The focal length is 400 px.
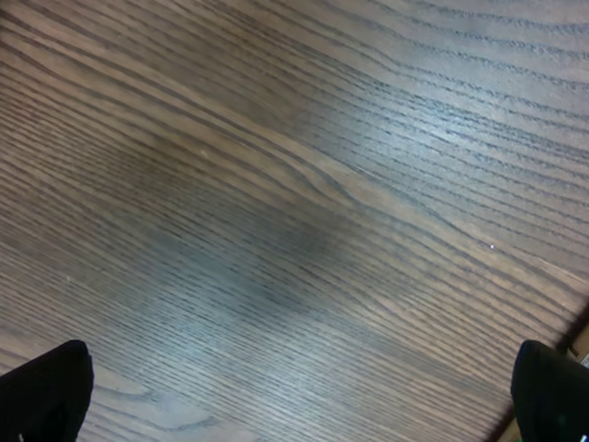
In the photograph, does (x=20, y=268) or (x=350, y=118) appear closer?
(x=350, y=118)

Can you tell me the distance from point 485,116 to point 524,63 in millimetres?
28

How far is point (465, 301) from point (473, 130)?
0.088m

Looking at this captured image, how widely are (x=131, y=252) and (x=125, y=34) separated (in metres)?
0.106

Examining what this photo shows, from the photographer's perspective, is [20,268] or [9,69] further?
[20,268]

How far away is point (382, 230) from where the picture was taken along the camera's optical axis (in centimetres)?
20.1

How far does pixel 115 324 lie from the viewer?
22.0 cm

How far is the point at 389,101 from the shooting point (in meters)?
0.187

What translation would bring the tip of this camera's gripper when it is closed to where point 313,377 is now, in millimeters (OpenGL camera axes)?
(11, -54, -127)

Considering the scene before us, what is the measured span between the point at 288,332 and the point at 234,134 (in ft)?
0.354

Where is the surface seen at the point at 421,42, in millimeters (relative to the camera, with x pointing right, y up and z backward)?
(58, 81, -180)

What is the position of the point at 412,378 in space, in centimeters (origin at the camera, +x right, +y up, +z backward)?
(6.6, -8.8, -22.0)

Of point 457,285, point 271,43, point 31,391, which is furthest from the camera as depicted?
point 457,285

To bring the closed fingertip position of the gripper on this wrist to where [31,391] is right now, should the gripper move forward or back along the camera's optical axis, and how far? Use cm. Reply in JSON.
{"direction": "back", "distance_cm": 2.1}

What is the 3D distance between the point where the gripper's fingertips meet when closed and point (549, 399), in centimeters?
5.3

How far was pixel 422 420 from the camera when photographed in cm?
22.6

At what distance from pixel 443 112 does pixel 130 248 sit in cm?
17.0

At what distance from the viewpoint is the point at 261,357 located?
221 millimetres

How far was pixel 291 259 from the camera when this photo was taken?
20.6 cm

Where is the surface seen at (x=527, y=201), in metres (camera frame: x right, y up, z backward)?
(0.115, 0.009, -0.195)

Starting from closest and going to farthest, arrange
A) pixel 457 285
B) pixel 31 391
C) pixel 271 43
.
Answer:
1. pixel 31 391
2. pixel 271 43
3. pixel 457 285

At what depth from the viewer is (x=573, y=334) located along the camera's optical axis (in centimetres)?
21.0

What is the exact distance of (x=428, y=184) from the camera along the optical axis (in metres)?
0.195

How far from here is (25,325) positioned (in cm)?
22.2

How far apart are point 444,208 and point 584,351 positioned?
10.0 centimetres

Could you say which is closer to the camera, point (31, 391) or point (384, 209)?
point (31, 391)

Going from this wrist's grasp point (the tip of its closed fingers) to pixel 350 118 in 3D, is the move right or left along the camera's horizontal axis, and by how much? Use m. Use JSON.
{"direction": "right", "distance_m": 0.027}
